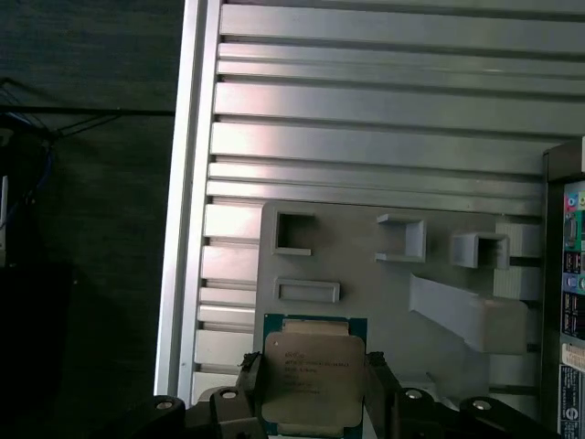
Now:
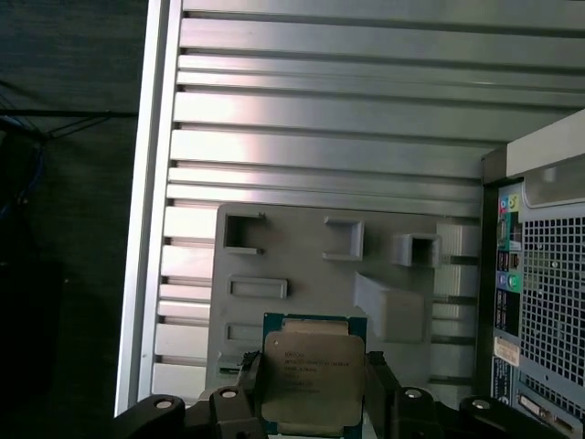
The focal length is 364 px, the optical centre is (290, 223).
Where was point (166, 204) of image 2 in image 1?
[206, 202]
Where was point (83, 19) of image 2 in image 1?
[92, 16]
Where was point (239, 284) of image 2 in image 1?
[288, 288]
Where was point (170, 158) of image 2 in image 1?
[210, 153]
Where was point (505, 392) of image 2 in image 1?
[573, 403]
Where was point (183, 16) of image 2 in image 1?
[223, 1]
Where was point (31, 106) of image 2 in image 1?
[39, 104]
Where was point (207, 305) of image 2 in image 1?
[252, 310]
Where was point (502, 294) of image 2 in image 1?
[571, 298]
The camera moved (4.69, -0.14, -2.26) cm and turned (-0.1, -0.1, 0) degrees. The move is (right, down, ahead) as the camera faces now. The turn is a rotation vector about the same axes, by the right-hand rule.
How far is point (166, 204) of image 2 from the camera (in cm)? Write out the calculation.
Same point in image 1: (206, 202)
Lens distortion: small
Without the rotation = (206, 202) rotated by (0.1, 0.1, 0) degrees = (207, 201)
Disparity in x = 207 − 166 = 41 px
Pixels from centre = 207 − 290 = -83 px
Depth = (focal length × move right − pixels from centre × move ahead) ÷ disparity = (364 × 4.69 − (-83) × (-2.26)) ÷ 41 = (1707.16 − 187.58) ÷ 41 = 1519.58 ÷ 41 = 37.1 cm
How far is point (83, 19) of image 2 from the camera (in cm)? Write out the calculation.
Same point in image 1: (92, 16)
Lens distortion: small
Without the rotation = (92, 16) rotated by (0.1, 0.1, 0) degrees = (93, 15)
Disparity in x = 93 − 83 = 10 px
Pixels from centre = 93 − 290 = -197 px
Depth = (focal length × move right − pixels from centre × move ahead) ÷ disparity = (364 × 4.69 − (-197) × (-2.26)) ÷ 10 = (1707.16 − 445.22) ÷ 10 = 1261.94 ÷ 10 = 126.2 cm
